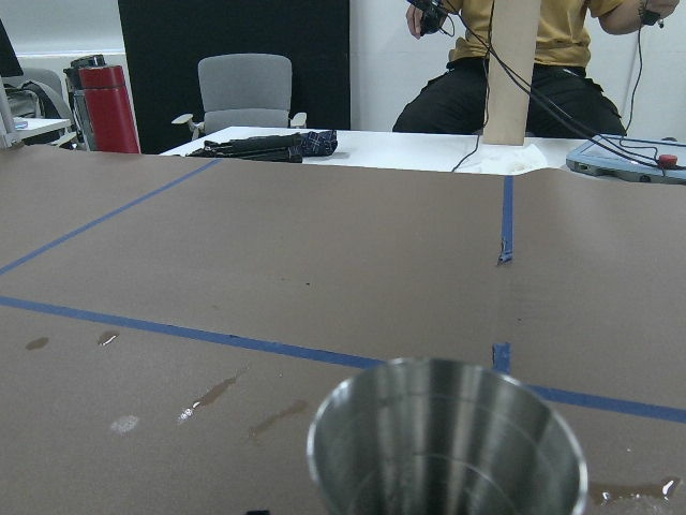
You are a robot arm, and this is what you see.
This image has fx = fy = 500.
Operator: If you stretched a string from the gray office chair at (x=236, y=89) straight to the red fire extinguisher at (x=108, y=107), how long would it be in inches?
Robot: approximately 65.6 inches
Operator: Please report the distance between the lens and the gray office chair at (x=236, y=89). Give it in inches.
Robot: approximately 91.8 inches
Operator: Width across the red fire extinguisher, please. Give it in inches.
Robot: approximately 2.5 inches
